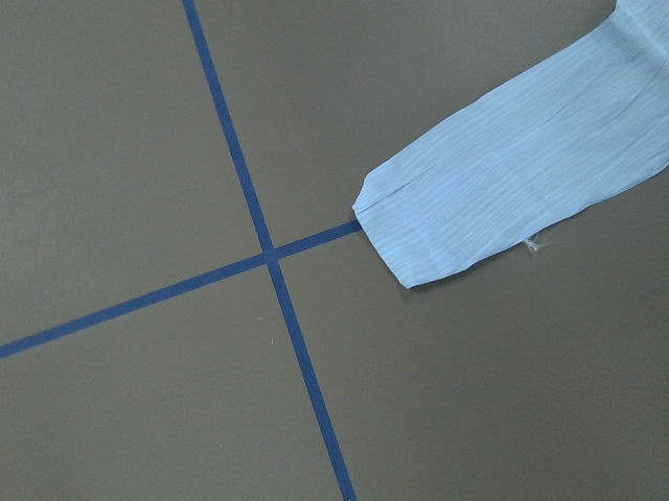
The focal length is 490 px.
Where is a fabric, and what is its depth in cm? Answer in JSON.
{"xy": [572, 130], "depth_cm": 41.8}
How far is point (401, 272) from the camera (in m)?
0.40
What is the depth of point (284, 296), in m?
0.41
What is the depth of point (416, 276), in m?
0.40
